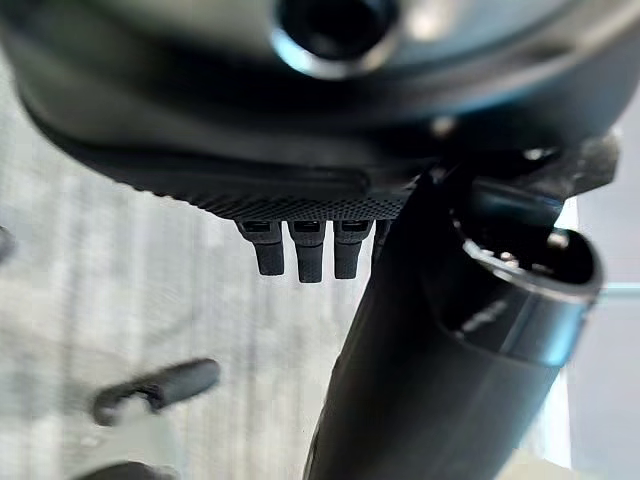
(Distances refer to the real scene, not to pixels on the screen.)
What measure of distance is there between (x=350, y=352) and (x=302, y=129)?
2.34 inches

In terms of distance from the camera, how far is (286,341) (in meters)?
0.71

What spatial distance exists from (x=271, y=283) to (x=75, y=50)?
2.157 feet

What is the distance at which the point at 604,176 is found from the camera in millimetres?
61

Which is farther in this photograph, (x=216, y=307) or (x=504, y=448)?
(x=216, y=307)

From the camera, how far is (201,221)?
23.62 inches

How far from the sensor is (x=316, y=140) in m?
0.05

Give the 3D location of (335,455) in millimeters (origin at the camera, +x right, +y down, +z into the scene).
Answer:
(0, 58, 87)

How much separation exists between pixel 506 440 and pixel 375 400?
30 millimetres

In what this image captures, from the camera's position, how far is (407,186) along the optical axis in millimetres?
67

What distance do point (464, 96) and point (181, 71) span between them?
0.04m

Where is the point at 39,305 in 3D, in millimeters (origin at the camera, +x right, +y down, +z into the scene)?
(-463, 85, 474)

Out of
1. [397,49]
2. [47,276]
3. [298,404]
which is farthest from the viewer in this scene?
[298,404]

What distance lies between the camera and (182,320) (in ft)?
1.91

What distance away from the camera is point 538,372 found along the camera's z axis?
0.06m

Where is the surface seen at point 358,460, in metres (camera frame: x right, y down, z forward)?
(0.006, 0.056, 0.081)

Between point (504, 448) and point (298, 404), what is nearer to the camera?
point (504, 448)

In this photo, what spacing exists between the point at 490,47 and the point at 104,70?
56 mm

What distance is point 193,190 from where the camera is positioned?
0.07 meters

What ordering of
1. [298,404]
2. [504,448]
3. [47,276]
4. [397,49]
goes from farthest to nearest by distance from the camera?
[298,404] > [47,276] > [504,448] > [397,49]

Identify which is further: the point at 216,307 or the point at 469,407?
the point at 216,307

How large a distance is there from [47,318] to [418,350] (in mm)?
634

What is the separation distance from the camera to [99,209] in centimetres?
51.6
